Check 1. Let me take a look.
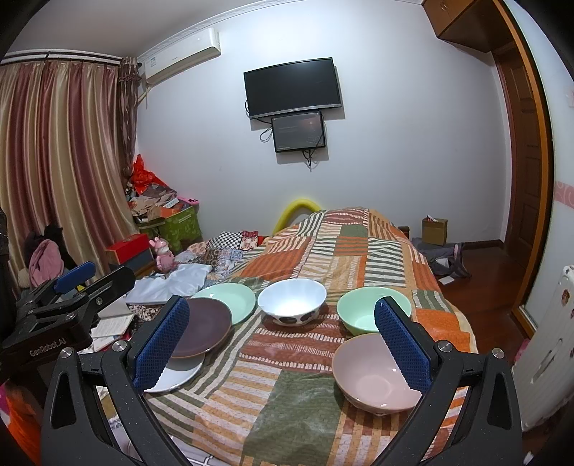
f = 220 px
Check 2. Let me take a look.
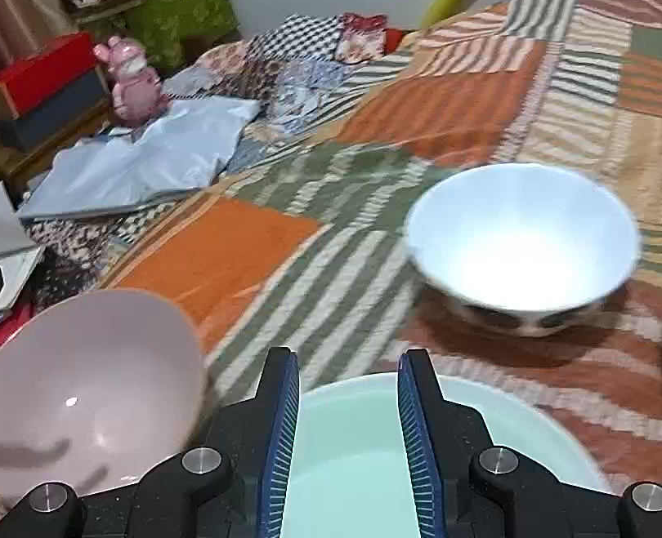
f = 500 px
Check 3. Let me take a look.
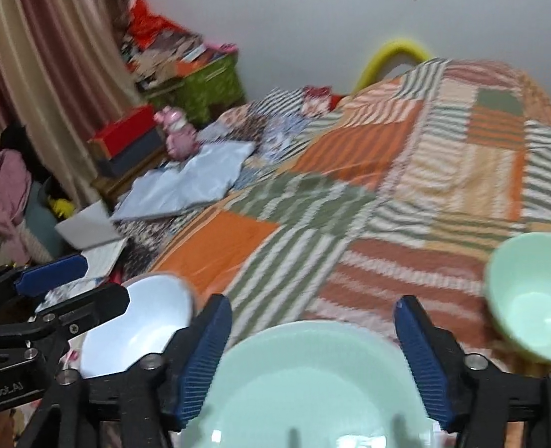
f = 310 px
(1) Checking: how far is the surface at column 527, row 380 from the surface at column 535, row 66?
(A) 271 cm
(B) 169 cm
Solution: B
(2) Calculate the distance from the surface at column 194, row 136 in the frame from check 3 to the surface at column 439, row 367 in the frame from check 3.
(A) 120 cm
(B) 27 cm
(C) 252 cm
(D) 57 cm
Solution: A
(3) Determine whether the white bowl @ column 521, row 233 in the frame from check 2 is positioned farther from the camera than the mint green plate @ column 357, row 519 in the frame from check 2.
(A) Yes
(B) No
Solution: A
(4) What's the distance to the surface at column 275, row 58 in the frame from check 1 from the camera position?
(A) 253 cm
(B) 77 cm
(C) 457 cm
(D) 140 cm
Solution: D
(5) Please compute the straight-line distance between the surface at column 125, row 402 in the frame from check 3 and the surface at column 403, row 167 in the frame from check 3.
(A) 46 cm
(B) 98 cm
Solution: A
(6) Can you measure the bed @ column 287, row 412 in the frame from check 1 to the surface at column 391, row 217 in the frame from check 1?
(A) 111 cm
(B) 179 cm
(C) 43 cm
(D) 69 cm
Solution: B
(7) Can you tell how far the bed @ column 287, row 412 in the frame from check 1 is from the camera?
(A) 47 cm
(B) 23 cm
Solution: B
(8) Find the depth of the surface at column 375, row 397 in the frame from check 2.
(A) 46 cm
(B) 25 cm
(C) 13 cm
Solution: B
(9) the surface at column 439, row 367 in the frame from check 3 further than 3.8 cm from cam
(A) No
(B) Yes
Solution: B
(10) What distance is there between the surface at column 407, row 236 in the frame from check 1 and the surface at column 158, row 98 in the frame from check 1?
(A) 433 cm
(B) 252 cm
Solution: B
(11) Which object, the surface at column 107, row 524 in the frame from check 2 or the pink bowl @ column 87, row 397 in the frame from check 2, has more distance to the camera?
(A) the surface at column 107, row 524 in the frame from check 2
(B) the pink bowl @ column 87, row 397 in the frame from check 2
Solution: B
